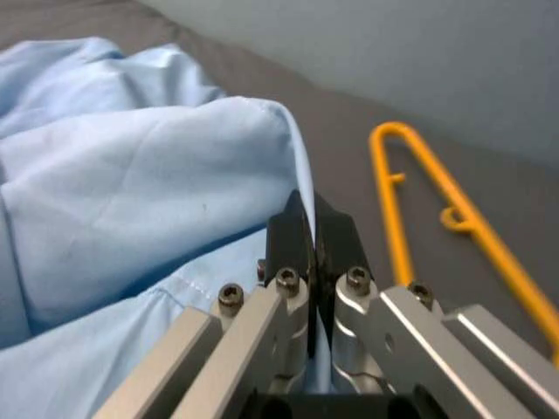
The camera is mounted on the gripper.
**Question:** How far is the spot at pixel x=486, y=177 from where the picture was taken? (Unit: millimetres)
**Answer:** I'd estimate 287 millimetres.

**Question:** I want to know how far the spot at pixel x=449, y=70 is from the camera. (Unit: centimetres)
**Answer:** Roughly 35.9 centimetres from the viewpoint.

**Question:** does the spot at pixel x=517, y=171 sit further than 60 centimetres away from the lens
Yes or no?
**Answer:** no

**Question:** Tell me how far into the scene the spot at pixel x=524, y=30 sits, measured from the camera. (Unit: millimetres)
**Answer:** 297 millimetres.

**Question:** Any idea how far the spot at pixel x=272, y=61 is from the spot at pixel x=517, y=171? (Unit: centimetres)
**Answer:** roughly 39.3 centimetres

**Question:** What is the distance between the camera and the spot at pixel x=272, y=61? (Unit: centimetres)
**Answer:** 52.7 centimetres, roughly.

